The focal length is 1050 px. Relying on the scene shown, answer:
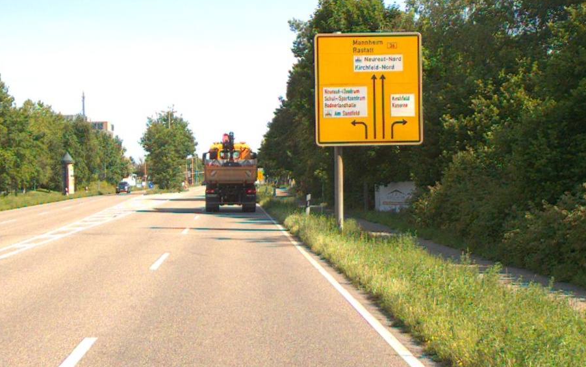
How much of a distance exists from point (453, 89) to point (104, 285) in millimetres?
30382

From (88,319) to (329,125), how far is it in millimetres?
21052

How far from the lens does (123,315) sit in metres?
11.6

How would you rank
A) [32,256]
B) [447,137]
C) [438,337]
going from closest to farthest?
[438,337]
[32,256]
[447,137]

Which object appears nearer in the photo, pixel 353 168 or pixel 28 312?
pixel 28 312

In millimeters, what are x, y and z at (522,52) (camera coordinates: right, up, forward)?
(9044, 4931, 41830)

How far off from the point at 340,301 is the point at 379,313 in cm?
115

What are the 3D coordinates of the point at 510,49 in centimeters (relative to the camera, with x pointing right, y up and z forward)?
(864, 507, 4212)

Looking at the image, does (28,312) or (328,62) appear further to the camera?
(328,62)

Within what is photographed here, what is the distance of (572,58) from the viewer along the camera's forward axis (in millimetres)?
23030

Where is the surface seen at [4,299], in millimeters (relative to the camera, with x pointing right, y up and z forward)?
(-3668, -1398, 13231)

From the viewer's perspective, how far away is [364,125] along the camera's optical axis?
105 feet

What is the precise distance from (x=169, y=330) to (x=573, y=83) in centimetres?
1492

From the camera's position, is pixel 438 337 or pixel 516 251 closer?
pixel 438 337

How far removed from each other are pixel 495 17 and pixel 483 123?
10.9 meters

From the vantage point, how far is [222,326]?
10882mm

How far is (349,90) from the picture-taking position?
3184 centimetres

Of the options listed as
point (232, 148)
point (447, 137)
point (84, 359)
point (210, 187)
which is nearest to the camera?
point (84, 359)

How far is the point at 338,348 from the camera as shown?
9.54 m

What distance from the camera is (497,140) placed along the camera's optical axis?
3066cm

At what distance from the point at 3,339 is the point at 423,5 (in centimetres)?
3658

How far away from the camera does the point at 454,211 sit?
28.9 meters

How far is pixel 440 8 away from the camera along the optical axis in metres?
44.2
